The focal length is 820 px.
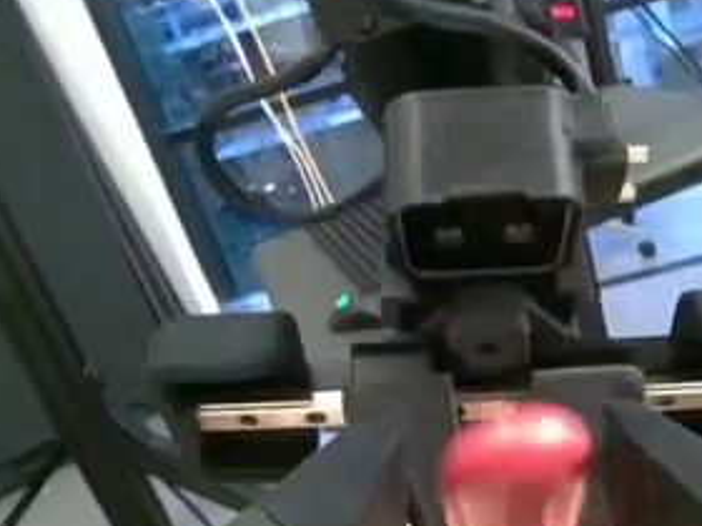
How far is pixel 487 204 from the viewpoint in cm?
19.0

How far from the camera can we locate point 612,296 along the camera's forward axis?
301.0 cm

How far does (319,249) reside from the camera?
4.769 feet

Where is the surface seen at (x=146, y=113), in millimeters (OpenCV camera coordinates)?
(-896, -661, 3790)

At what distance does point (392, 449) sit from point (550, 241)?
126 millimetres

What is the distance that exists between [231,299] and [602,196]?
3707mm

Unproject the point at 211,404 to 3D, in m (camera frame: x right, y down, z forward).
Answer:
(-0.038, 0.040, 0.231)

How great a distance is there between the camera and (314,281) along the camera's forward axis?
132.5cm

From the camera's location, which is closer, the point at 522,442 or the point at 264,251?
the point at 522,442

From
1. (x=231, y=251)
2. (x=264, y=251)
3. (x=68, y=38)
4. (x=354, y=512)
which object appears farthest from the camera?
(x=231, y=251)

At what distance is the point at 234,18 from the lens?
3.76 meters

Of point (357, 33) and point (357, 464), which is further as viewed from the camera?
point (357, 33)

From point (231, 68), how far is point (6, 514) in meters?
2.07

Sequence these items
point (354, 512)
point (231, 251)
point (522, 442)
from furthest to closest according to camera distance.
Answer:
point (231, 251) → point (522, 442) → point (354, 512)

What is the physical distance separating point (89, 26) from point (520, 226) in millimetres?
3718

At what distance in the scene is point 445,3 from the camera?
225mm

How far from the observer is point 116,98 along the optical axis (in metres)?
3.67

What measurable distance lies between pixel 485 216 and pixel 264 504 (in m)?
0.13

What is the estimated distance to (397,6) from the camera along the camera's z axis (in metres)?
0.22

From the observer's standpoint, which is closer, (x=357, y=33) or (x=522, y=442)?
(x=522, y=442)

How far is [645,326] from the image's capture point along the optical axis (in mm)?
2720

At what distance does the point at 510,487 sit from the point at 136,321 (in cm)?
341.9

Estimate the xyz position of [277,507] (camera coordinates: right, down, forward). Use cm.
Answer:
(-0.6, 2.2, 7.4)
